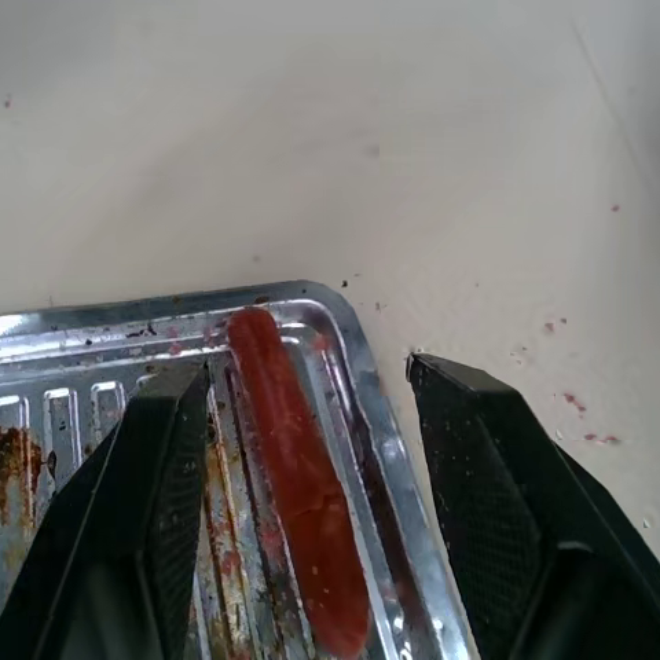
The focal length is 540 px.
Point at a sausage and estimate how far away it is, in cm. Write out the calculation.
Location: (292, 466)
Edges: (271, 492), (335, 473)
Size in the image = sqrt((335 - 271)^2 + (492 - 473)^2) = 67 px
Real size ≈ 1.7 cm
Depth = focal length * real size / size in the image = 540 * 1.7 / 67 = 13.7 cm
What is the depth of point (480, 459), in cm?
7.0
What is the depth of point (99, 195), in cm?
19.5
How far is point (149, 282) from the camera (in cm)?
18.3
